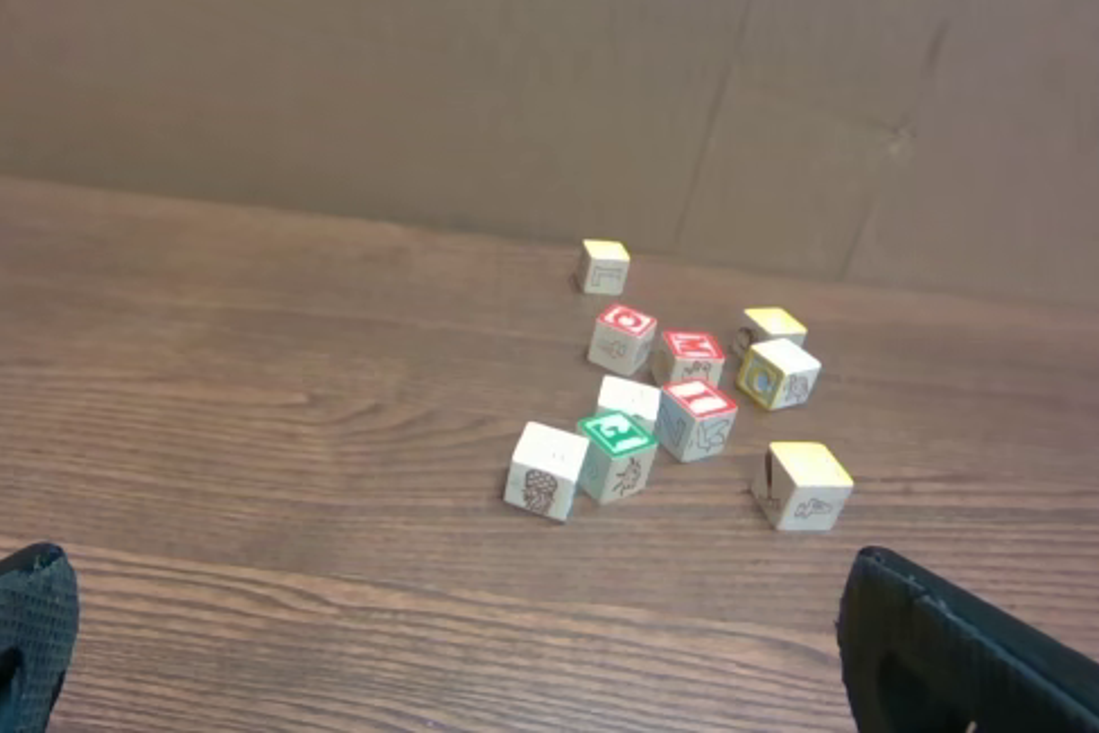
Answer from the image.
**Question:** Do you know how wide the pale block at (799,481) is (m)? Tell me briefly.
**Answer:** The true width of the pale block at (799,481) is 0.04 meters.

